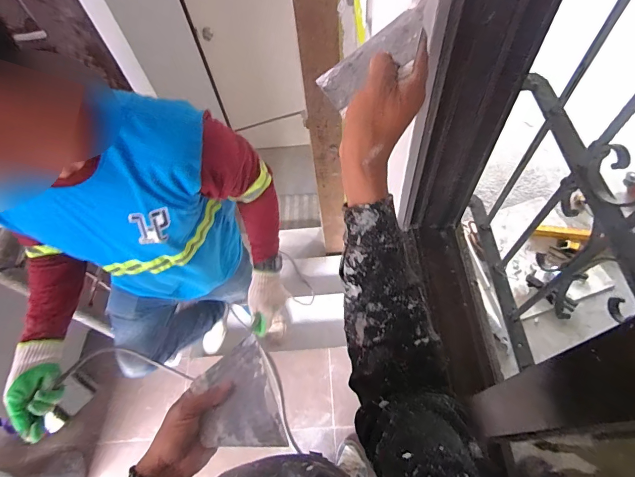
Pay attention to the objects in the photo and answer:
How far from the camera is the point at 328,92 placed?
0.42 metres

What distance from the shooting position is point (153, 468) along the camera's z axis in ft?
1.40

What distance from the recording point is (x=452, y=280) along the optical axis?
0.66 meters

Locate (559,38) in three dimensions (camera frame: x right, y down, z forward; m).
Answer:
(0.383, -0.317, 0.581)

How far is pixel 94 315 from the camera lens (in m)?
1.21

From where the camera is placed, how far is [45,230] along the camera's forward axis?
0.72 metres

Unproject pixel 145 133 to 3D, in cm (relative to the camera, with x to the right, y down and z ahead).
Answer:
(-27.6, -16.9, 58.9)

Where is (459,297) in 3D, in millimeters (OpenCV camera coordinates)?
(247, 102, 637)

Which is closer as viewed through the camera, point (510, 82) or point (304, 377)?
point (510, 82)

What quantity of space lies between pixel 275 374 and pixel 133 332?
71.9 cm

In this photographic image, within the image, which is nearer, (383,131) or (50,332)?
(383,131)

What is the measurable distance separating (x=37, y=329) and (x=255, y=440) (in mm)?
636

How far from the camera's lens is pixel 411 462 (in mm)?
279

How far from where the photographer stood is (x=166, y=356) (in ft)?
4.00

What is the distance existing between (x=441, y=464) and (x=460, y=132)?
1.247ft

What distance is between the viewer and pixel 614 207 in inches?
18.03

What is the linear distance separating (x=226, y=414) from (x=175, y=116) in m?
0.46

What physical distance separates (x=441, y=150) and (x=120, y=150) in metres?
0.49

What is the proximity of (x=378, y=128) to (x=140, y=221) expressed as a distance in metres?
0.50

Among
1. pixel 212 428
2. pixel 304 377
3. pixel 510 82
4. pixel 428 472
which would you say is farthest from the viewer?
pixel 304 377

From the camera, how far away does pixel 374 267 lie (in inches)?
13.66

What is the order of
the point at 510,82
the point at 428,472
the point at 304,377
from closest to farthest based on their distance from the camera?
the point at 428,472 < the point at 510,82 < the point at 304,377

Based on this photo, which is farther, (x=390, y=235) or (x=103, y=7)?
(x=103, y=7)
